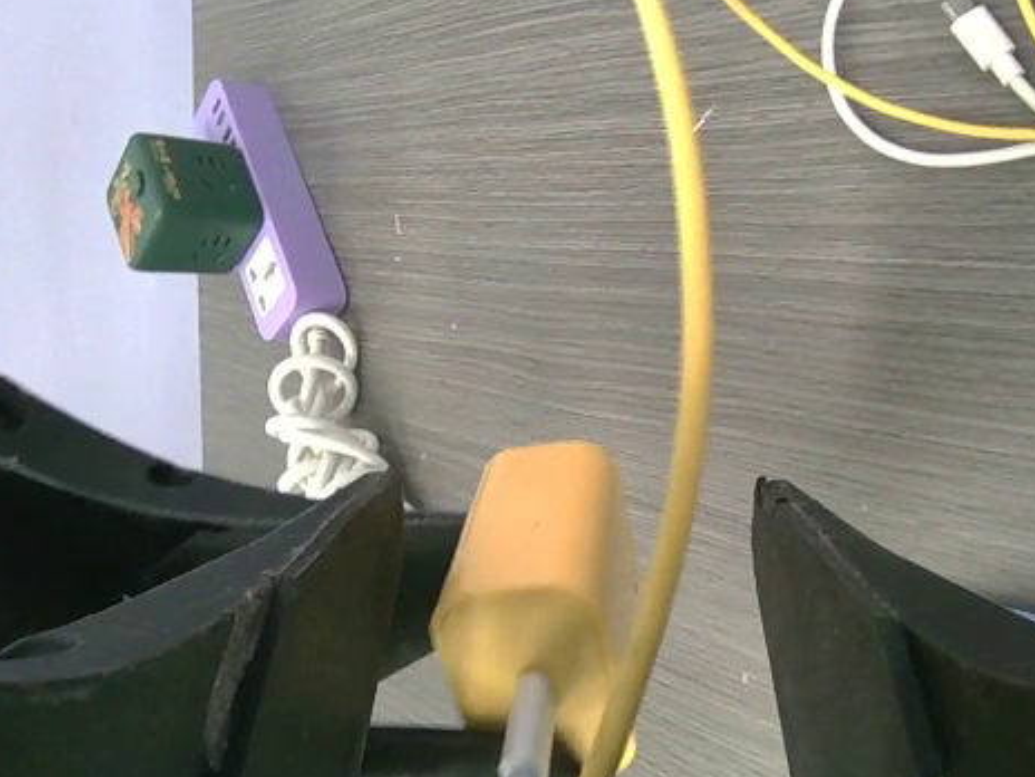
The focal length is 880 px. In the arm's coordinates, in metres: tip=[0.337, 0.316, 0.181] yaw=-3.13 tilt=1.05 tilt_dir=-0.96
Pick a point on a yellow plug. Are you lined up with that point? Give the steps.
Yellow plug: pixel (536, 595)
Spot straight below the gripper: (592, 493)
Offset right in the picture ≈ 0.009 m (as if seen from straight overhead; perspective puts the point's pixel left of the landing spot)
Offset up in the picture ≈ -0.012 m
Picture right, in the arm's axes = (cos(yaw), sin(yaw)) = (cos(-3.13), sin(-3.13)) = (-1.000, -0.012)
Picture up, in the arm's axes = (-sin(yaw), cos(yaw)) = (0.012, -1.000)
Move = offset right × picture right + offset up × picture up = 0.009 × (-1.000, -0.012) + (-0.012) × (0.012, -1.000) = (-0.009, 0.012) m
Target = tip + move = (0.337, 0.316) + (-0.009, 0.012) = (0.328, 0.328) m
Distance to move = √((-0.009)² + 0.012²) = 0.015 m
Lined up (within 0.02 m)? 0.015 < 0.02, so yes
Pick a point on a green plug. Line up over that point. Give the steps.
Green plug: pixel (186, 204)
Spot straight below the gripper: (592, 493)
Offset right in the picture ≈ -0.356 m
Offset up in the picture ≈ 0.089 m
Picture right, in the arm's axes = (cos(yaw), sin(yaw)) = (cos(-3.13), sin(-3.13)) = (-1.000, -0.012)
Picture up, in the arm's axes = (-sin(yaw), cos(yaw)) = (0.012, -1.000)
Move = offset right × picture right + offset up × picture up = -0.356 × (-1.000, -0.012) + 0.089 × (0.012, -1.000) = (0.357, -0.085) m
Target = tip + move = (0.337, 0.316) + (0.357, -0.085) = (0.694, 0.231) m
Distance to move = √(0.357² + (-0.085)²) = 0.367 m
Lined up already (within 0.02 m)? 0.367 ≥ 0.02, so no
